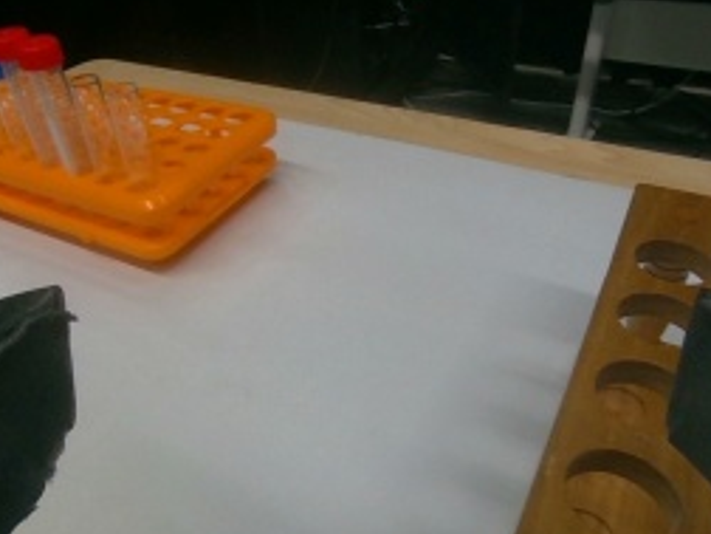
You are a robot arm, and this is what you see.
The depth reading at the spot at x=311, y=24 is 1.53 metres.
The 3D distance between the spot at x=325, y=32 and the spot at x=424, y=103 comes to 0.58 metres.
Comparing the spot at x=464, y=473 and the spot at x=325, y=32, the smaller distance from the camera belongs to the spot at x=464, y=473.
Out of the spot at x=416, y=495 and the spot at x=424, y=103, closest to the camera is the spot at x=416, y=495.
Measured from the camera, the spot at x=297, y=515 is 0.22 metres away.
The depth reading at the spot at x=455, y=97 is 2.06 metres.
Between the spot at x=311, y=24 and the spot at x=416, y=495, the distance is 1.48 metres.
